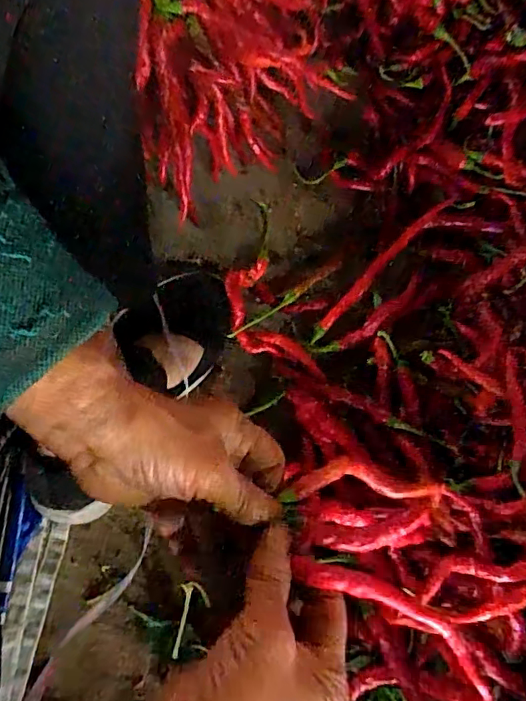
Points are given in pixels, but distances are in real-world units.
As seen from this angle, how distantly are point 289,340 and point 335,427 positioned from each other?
0.085 m

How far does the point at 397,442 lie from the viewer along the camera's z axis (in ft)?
1.362

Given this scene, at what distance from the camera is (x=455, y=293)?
447mm

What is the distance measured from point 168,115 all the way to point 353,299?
8.97 inches

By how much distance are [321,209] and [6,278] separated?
0.335 metres

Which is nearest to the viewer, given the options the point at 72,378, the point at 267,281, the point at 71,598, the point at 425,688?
the point at 72,378

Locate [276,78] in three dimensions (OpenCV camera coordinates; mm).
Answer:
(13, -253, 479)

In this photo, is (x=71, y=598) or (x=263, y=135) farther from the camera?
(x=263, y=135)

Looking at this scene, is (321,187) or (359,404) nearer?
(359,404)

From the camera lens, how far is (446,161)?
0.468 meters

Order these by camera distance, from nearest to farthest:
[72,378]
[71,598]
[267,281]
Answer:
[72,378]
[71,598]
[267,281]

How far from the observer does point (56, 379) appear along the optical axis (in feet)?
0.756

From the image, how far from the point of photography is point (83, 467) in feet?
0.795

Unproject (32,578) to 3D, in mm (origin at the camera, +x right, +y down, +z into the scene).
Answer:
(-179, 177, 400)

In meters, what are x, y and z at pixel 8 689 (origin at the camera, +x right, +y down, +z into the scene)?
(-0.187, 0.250, 0.380)

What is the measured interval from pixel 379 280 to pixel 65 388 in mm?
311

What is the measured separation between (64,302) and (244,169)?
1.043 ft

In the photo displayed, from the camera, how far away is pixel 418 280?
1.499 ft

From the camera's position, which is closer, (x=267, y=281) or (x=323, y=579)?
(x=323, y=579)

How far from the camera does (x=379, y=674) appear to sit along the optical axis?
36.0cm

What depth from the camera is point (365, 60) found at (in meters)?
0.510

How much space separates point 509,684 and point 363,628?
0.320ft

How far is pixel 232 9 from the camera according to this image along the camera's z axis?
417mm
